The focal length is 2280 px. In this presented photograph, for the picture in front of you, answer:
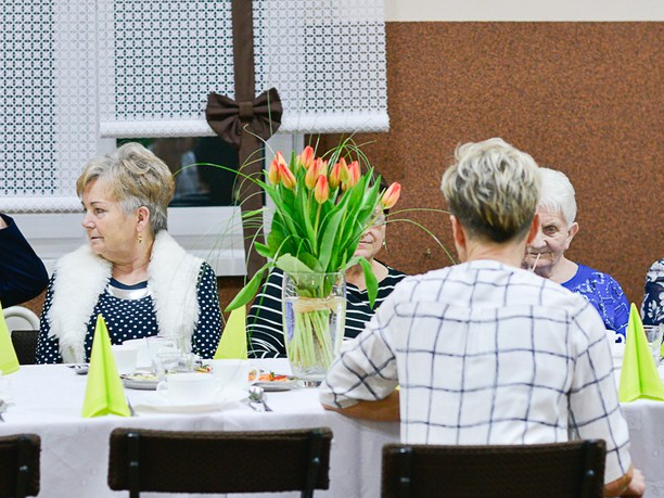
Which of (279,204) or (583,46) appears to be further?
(583,46)

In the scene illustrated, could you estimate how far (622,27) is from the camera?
8488mm

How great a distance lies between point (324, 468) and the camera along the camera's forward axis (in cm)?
380

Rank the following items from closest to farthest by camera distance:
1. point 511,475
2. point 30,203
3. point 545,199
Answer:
point 511,475
point 545,199
point 30,203

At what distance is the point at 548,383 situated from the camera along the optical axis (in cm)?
363

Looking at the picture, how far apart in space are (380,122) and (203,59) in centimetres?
66

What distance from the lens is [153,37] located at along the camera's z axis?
8.00 meters

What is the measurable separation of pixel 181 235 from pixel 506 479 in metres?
5.02

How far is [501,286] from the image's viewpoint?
3.68 meters

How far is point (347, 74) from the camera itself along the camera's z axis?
8062mm

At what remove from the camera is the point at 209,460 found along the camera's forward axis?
12.1ft

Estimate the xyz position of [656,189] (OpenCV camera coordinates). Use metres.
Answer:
(1.22, -0.22, 8.58)

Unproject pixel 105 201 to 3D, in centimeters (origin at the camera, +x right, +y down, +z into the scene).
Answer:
(-62, -13, 628)

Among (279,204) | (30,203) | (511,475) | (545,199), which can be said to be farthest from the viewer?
(30,203)

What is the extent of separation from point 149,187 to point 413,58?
218 cm

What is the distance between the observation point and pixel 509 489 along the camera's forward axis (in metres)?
3.51

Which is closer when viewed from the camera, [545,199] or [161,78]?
[545,199]

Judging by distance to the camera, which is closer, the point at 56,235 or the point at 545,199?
the point at 545,199

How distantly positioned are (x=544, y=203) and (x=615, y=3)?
248cm

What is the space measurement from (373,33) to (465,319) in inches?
178

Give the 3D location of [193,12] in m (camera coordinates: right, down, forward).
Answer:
(-0.49, -0.83, 8.03)

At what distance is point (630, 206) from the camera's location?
8561 millimetres

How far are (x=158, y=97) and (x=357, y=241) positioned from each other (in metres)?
3.19
